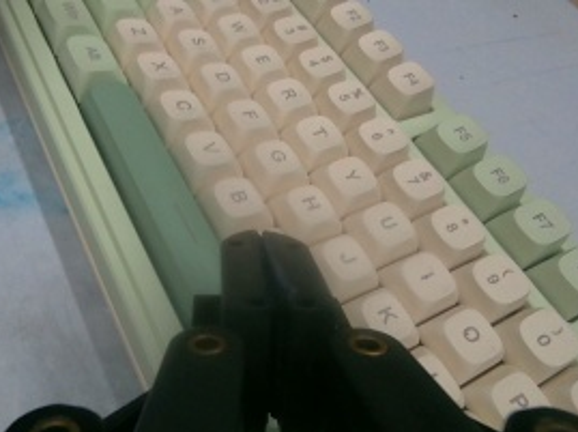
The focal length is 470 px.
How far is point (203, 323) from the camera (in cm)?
8.3
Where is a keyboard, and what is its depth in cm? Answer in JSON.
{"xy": [235, 114], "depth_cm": 14.8}
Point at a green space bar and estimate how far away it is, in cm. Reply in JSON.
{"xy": [164, 211], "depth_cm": 12.5}
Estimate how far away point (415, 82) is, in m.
0.167
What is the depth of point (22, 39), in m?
0.161
